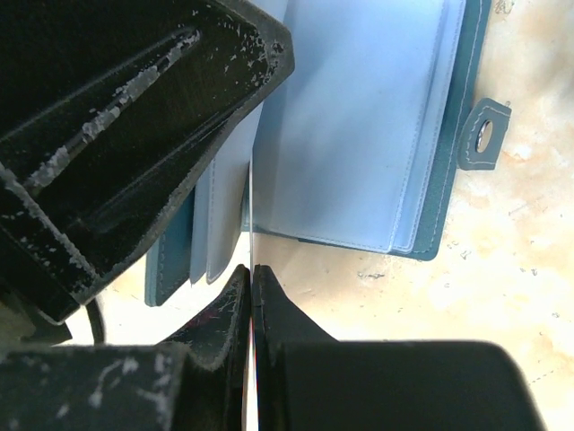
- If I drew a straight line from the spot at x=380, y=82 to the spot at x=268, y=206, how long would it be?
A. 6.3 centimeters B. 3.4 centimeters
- A
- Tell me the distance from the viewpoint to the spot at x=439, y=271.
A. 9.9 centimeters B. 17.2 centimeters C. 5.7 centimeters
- B
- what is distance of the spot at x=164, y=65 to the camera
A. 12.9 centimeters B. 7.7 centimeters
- B
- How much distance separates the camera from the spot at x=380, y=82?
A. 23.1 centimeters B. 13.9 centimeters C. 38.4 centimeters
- B
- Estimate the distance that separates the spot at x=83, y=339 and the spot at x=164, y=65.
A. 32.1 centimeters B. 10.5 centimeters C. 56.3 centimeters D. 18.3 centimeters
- D
